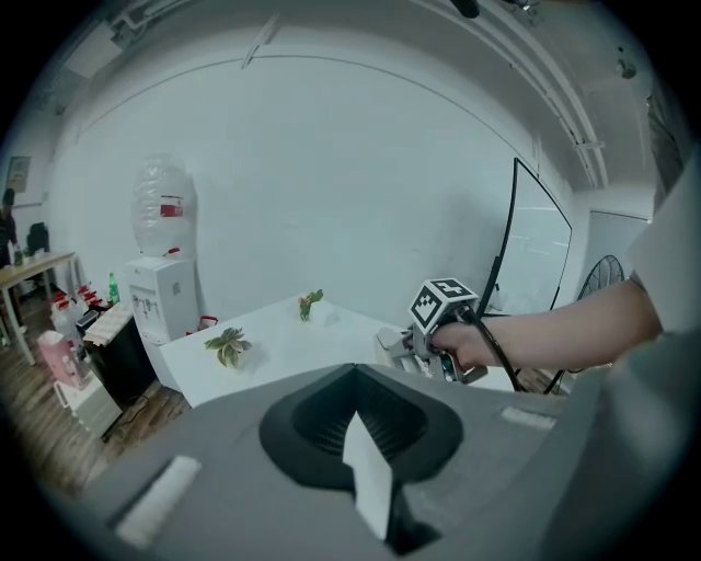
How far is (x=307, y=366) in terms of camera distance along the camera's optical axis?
357 mm

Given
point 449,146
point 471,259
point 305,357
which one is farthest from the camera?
point 471,259

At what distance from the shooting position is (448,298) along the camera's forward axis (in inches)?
8.07

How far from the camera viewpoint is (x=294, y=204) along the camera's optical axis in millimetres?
737

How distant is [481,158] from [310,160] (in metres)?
1.095

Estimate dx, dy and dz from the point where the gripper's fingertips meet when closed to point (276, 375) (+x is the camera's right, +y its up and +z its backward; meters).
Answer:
(-0.169, -0.147, -0.200)

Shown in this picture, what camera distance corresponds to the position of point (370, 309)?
958 mm

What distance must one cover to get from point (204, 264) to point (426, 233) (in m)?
1.270

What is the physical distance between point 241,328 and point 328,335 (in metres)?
0.261

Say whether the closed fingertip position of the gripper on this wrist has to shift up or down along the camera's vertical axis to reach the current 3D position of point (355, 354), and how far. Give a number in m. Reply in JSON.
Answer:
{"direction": "down", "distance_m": 0.147}

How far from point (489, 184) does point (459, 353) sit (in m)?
1.269

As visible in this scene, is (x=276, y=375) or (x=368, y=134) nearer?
(x=276, y=375)

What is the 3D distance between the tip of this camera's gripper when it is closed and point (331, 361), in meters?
0.324

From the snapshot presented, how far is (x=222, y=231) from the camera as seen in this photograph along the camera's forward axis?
2.340 feet

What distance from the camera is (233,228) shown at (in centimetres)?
72.0

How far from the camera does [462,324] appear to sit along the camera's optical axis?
19.9cm

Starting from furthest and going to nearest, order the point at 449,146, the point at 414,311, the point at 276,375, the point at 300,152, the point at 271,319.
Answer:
the point at 449,146 > the point at 300,152 > the point at 271,319 > the point at 276,375 > the point at 414,311

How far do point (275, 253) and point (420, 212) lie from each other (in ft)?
2.641

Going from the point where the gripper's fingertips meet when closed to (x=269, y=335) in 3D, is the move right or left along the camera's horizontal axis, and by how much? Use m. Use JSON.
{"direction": "left", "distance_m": 0.240}

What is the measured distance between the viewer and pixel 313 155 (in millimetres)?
678

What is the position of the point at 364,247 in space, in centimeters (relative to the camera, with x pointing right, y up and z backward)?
(6.6, 18.4, -84.9)

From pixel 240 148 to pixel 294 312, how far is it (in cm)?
86.3

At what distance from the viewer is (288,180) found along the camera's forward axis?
698 mm

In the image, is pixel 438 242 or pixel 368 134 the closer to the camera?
pixel 368 134

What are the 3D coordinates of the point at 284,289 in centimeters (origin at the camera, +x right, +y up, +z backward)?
(-36.3, -4.2, -85.0)

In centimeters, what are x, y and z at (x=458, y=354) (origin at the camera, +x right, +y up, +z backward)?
(14.8, -10.1, -19.5)

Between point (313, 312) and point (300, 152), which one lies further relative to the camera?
point (300, 152)
